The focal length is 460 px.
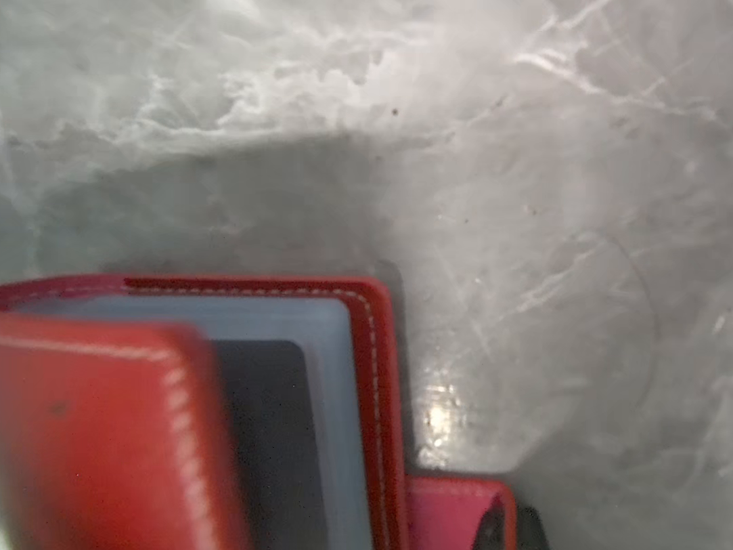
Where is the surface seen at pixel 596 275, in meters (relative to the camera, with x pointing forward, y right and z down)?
(0.075, 0.041, 0.000)

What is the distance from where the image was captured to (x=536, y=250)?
0.08m

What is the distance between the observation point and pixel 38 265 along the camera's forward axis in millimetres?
128

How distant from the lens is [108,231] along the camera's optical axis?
0.12 meters

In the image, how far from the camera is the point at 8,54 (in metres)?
0.12

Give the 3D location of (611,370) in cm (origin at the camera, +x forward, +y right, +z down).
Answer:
(7.7, 4.6, 1.7)

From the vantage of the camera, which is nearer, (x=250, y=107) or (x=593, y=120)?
(x=593, y=120)

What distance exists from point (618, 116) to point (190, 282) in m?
0.09

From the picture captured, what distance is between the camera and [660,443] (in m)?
0.07

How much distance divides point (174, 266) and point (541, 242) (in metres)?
0.08

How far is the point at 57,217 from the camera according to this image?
123mm

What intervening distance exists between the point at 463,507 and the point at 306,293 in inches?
2.07

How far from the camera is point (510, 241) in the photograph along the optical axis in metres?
0.08

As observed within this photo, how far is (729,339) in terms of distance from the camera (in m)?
0.07

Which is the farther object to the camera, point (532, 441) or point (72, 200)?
point (72, 200)

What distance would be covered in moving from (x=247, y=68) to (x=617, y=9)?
6.8 cm

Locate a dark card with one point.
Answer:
(271, 442)

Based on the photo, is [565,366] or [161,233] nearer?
[565,366]
